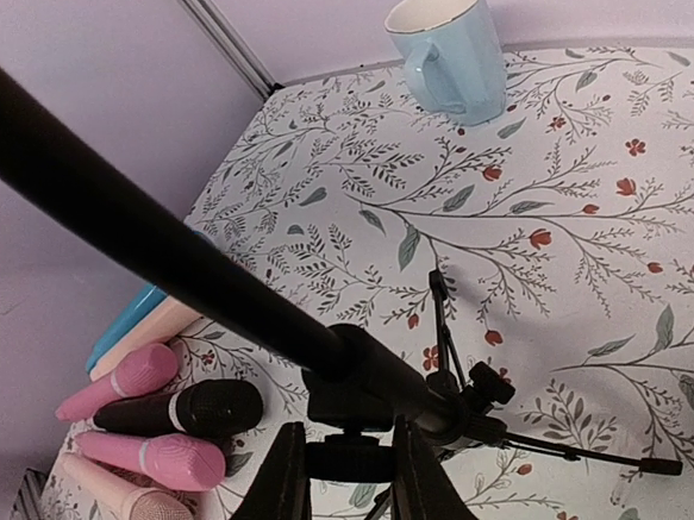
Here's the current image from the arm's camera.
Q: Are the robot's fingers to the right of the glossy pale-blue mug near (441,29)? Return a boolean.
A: false
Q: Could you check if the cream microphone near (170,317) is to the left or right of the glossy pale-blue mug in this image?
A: left
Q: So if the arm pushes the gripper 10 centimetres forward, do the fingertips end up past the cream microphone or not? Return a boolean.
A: false
